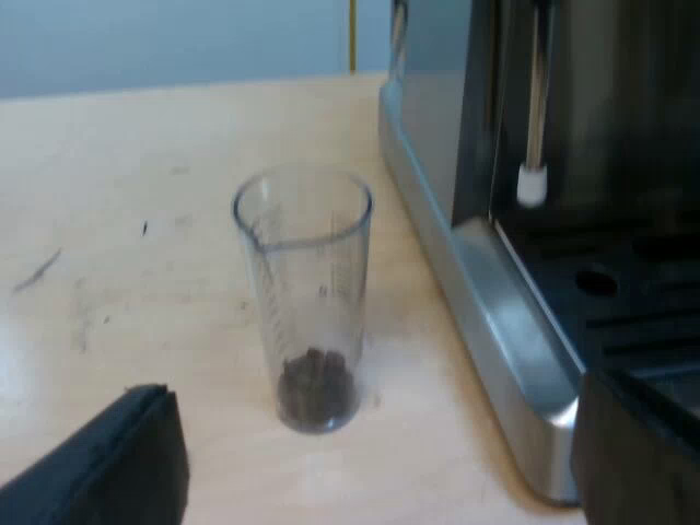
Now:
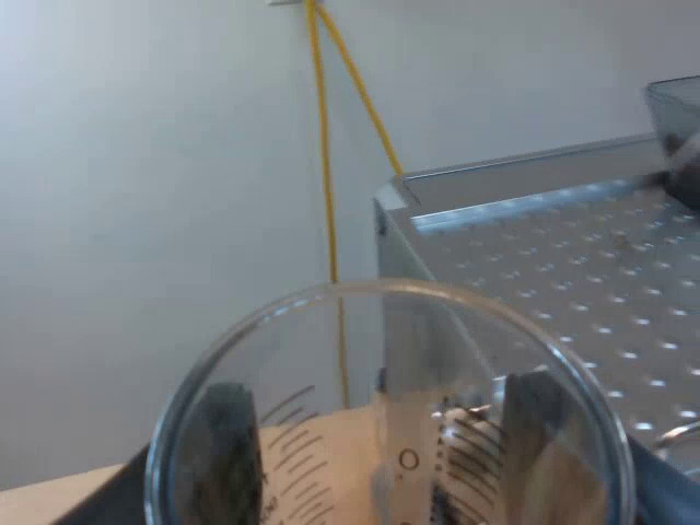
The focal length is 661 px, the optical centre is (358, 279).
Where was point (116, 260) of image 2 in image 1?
out of view
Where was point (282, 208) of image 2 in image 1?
out of view
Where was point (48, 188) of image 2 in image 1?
out of view
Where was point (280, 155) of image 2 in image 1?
out of view
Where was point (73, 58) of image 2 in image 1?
out of view
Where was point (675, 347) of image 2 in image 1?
out of view
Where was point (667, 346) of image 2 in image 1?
out of view
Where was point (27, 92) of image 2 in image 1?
out of view
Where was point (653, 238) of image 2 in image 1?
out of view
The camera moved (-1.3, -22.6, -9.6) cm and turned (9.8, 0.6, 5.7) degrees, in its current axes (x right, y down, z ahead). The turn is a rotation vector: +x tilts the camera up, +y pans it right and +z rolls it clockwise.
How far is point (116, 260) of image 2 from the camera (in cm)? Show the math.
Same point in image 1: out of view, so can't triangulate
Estimated depth ≈ 106.0 cm
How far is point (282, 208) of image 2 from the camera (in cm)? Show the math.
Same point in image 1: out of view, so can't triangulate
Estimated depth ≈ 109.4 cm
